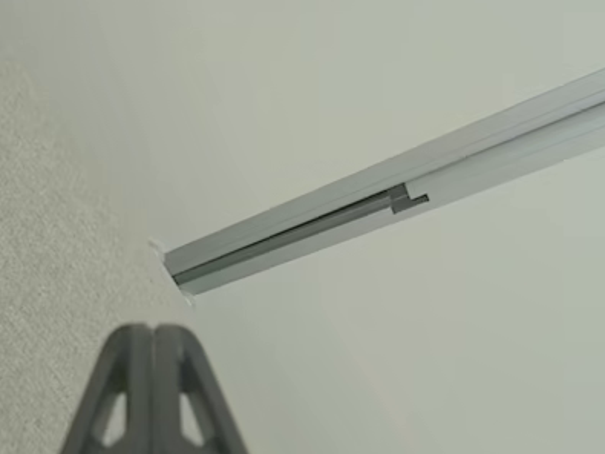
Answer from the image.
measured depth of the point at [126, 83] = 0.69 m.
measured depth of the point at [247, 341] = 0.83 m.
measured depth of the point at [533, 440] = 0.88 m.
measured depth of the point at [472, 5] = 0.66 m.
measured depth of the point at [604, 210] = 0.75 m.
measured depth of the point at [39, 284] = 0.30 m.
